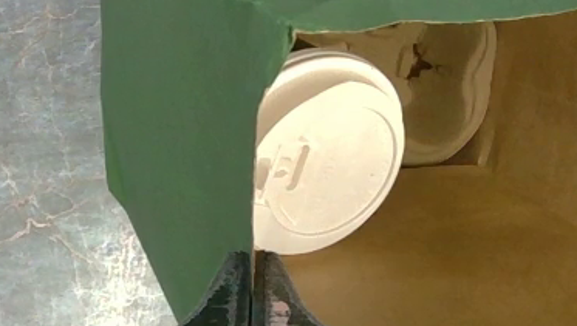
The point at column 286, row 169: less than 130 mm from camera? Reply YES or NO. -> NO.
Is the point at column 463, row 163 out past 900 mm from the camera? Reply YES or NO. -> NO.
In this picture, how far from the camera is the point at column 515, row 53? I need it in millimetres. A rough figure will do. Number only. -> 368
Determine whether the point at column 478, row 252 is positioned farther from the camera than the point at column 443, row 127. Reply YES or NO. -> NO.
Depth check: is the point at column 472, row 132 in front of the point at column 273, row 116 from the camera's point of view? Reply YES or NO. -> NO.
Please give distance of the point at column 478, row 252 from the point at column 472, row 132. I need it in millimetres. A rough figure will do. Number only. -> 105
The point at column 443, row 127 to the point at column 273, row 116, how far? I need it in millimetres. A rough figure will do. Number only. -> 183
